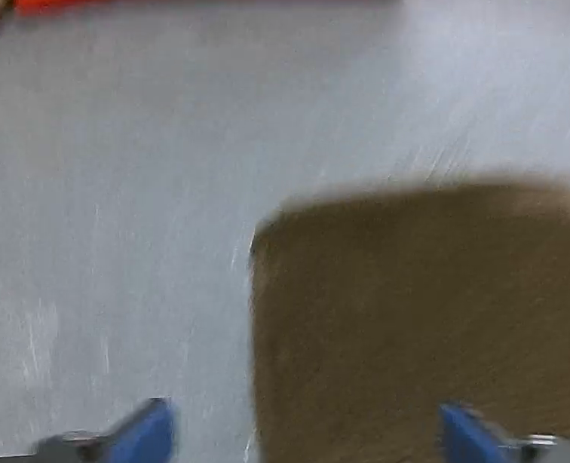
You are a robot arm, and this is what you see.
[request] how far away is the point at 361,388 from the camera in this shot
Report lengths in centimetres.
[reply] 26.3 centimetres
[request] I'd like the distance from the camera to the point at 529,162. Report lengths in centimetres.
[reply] 50.0 centimetres
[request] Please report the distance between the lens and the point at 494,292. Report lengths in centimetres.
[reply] 29.3 centimetres
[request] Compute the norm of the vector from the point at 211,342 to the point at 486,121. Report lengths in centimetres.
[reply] 36.2 centimetres
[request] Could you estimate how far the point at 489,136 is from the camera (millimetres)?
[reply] 525 millimetres
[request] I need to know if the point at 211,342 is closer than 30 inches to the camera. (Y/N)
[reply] Y
